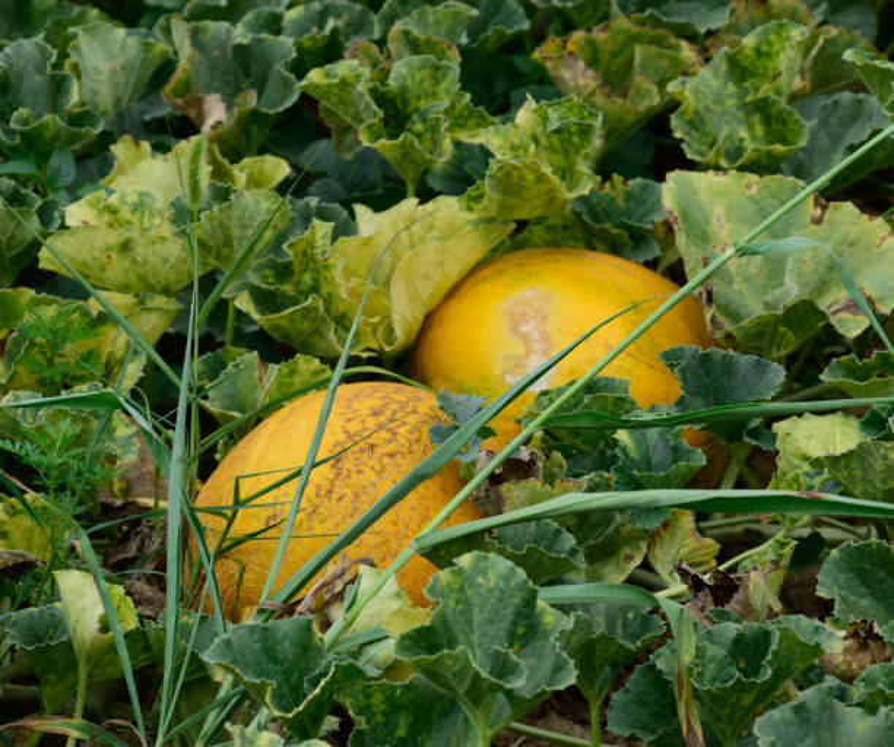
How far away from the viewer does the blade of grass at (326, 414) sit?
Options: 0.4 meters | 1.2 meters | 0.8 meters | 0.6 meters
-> 1.2 meters
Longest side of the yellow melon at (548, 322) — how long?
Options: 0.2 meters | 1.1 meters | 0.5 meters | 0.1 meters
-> 0.2 meters
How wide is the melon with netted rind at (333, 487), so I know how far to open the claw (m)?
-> 0.2 meters
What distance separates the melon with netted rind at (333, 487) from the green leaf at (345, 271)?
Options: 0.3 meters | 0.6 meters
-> 0.3 meters
